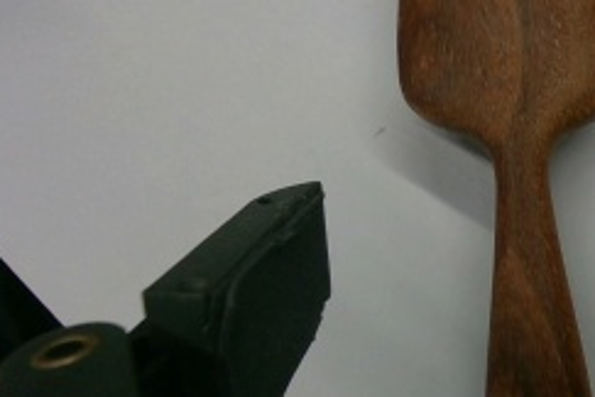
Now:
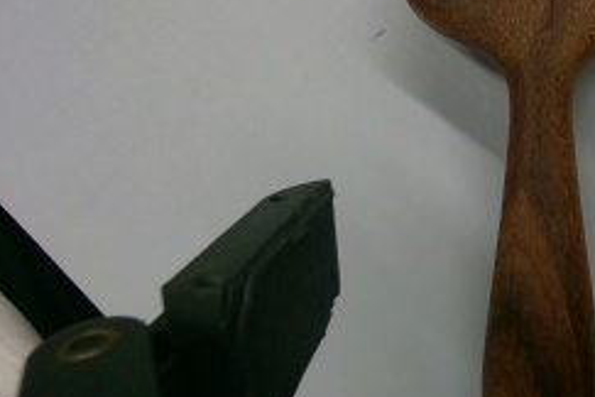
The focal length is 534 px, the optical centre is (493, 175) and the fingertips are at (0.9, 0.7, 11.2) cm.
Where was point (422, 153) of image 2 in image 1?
[420, 229]
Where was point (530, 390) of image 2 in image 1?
out of view
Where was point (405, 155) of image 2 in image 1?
[404, 232]
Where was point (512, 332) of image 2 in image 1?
[509, 372]
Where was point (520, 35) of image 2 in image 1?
[500, 119]
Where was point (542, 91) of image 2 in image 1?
[522, 163]
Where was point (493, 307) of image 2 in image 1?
[491, 354]
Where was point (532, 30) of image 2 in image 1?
[510, 115]
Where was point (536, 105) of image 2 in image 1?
[517, 175]
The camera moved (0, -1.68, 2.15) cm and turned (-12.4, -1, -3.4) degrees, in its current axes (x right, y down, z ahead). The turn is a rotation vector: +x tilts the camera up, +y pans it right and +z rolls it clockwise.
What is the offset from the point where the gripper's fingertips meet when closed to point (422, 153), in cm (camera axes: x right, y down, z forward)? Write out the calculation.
In image 1: (420, 229)
Lens distortion: small
With the camera's turn undone = (420, 229) rotated by (12.4, 1, 3.4) degrees = (430, 109)
Disparity in y = 109 − 153 = -44 px
Pixels from centre = 109 − 175 = -66 px
Depth = (focal length × move down − pixels from centre × move ahead) / disparity = (534 × (-1.68) − (-66) × 2.15) / (-44) = (-897.12 − (-141.9)) / (-44) = -755.22 / (-44) = 17.2 cm
Right of the camera = (x − centre x) × depth / focal length = (422 − 493) × 17.2 / 534 = -2.3 cm
Down from the camera = (y − centre y) × depth / focal length = (153 − 175) × 17.2 / 534 = -0.7 cm
Offset = (right, down, depth) − fingertips = (-2.3, -0.7, 17.2) − (0.9, 0.7, 11.2) = (-3.2, -1.4, 6.0) cm
Would the fingertips close on that exact spot? no
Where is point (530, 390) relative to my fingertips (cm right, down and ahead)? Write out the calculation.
In image 1: out of view, so can't triangulate
Estimated depth ≈ 12.7 cm
Right of the camera = (x − centre x) × depth / focal length = (530 − 493) × 12.7 / 534 = 0.9 cm
Down from the camera = (y − centre y) × depth / focal length = (390 − 175) × 12.7 / 534 = 5.1 cm
Offset = (right, down, depth) − fingertips = (0.9, 5.1, 12.7) − (0.9, 0.7, 11.2) = (0.0, 4.4, 1.5) cm
Would the fingertips close on that exact spot? no
